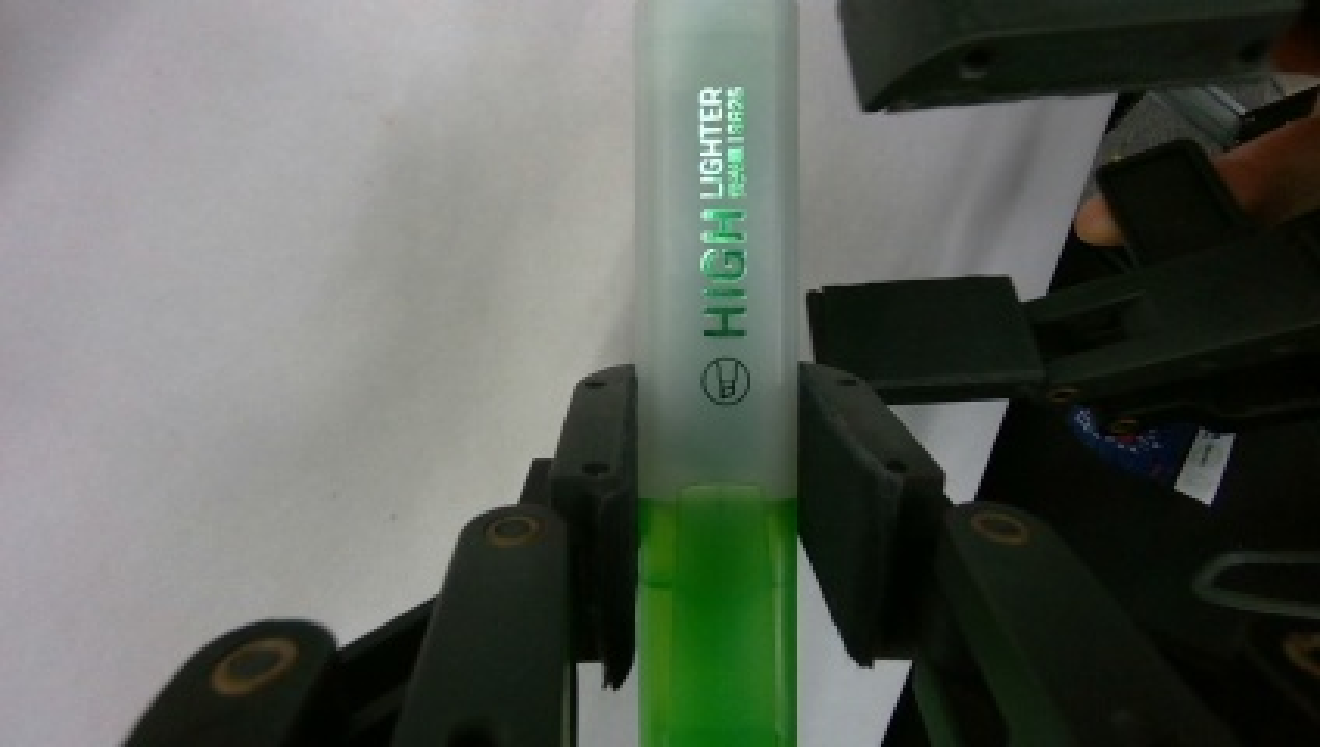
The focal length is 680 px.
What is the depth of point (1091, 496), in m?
0.25
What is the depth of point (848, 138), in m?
0.19
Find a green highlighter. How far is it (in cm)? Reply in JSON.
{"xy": [717, 45], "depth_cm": 8.7}
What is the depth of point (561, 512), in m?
0.07
